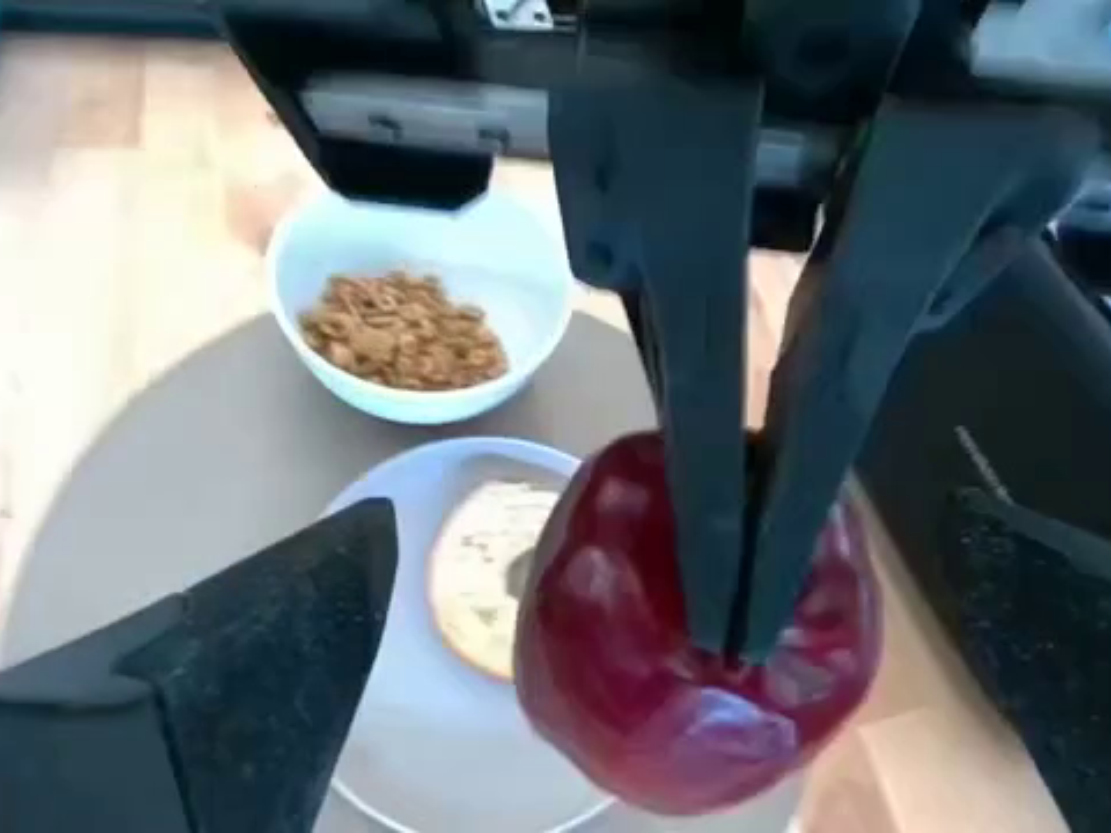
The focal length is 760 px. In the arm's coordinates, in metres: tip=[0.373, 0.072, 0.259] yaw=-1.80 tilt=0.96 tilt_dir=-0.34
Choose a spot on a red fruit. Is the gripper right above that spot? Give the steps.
Red fruit: pixel (619, 637)
Where the gripper would land: (662, 545)
Gap right in the image ~ -0.002 m
Gap up in the image ~ -0.008 m
Image right, in the arm's axes = (cos(yaw), sin(yaw)) = (cos(-1.80), sin(-1.80)) = (-0.227, -0.974)
Image up, in the arm's axes = (-sin(yaw), cos(yaw)) = (0.974, -0.227)
Move = gap right * image right + gap up * image up = -0.002 * (-0.227, -0.974) + (-0.008) * (0.974, -0.227) = (-0.007, 0.004) m
Target = tip + move = (0.373, 0.072) + (-0.007, 0.004) = (0.366, 0.076) m
Length of the move = sqrt((-0.007)**2 + 0.004**2) = 0.008 m
Lined up (within 0.02 m)? 0.008 < 0.02, so yes
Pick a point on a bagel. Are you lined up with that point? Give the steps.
Bagel: pixel (480, 568)
Where the gripper would land: (662, 545)
Gap right in the image ~ -0.022 m
Gap up in the image ~ 0.096 m (measured in the arm's xy plane; from this camera angle, the point appears below the landing spot)
Image right, in the arm's axes = (cos(yaw), sin(yaw)) = (cos(-1.80), sin(-1.80)) = (-0.227, -0.974)
Image up, in the arm's axes = (-sin(yaw), cos(yaw)) = (0.974, -0.227)
Move = gap right * image right + gap up * image up = -0.022 * (-0.227, -0.974) + 0.096 * (0.974, -0.227) = (0.098, 0.000) m
Target = tip + move = (0.373, 0.072) + (0.098, 0.000) = (0.471, 0.072) m
Length of the move = sqrt(0.098**2 + 0.000**2) = 0.098 m
Lined up (within 0.02 m)? 0.098 >= 0.02, so no
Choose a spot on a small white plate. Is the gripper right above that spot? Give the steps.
Small white plate: pixel (394, 741)
Where the gripper would land: (662, 545)
Gap right in the image ~ -0.053 m
Gap up in the image ~ 0.020 m (measured in the arm's xy plane; from this camera angle, the point appears below the landing spot)
Image right, in the arm's axes = (cos(yaw), sin(yaw)) = (cos(-1.80), sin(-1.80)) = (-0.227, -0.974)
Image up, in the arm's axes = (-sin(yaw), cos(yaw)) = (0.974, -0.227)
Move = gap right * image right + gap up * image up = -0.053 * (-0.227, -0.974) + 0.020 * (0.974, -0.227) = (0.032, 0.047) m
Target = tip + move = (0.373, 0.072) + (0.032, 0.047) = (0.405, 0.119) m
Length of the move = sqrt(0.032**2 + 0.047**2) = 0.057 m
Lined up (within 0.02 m)? 0.057 >= 0.02, so no
